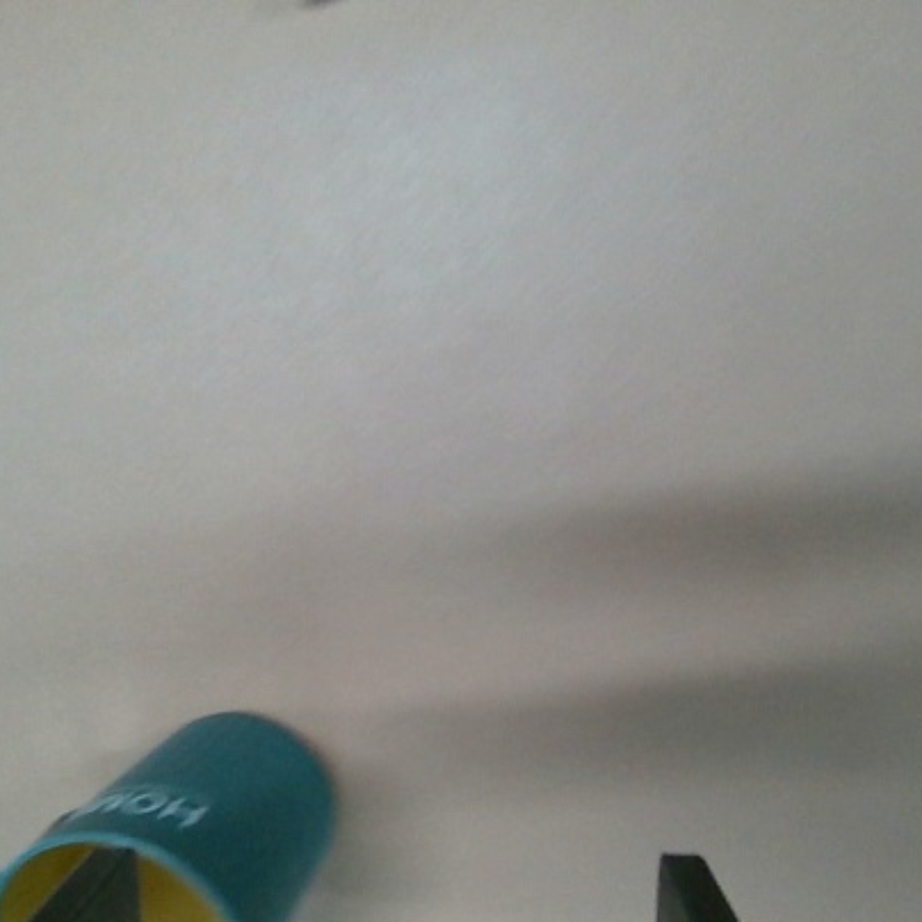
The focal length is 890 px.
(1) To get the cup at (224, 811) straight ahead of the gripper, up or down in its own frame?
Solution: down
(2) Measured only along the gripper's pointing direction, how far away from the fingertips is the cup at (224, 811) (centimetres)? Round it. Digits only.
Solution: 10
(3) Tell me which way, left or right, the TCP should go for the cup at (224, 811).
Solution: left
